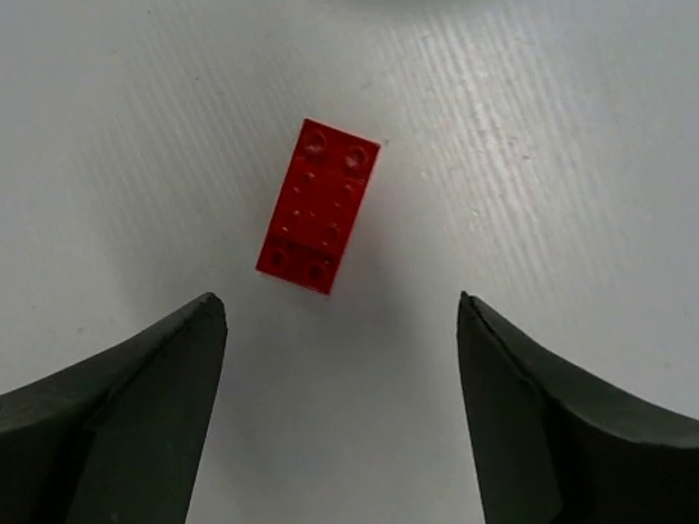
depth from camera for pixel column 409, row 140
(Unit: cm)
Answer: 24.1
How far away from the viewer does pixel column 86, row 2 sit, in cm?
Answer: 24.1
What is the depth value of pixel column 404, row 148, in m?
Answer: 0.242
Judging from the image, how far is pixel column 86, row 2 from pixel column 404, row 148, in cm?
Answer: 14.4
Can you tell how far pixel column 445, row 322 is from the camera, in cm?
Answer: 25.4
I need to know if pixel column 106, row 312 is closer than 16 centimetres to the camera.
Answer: no
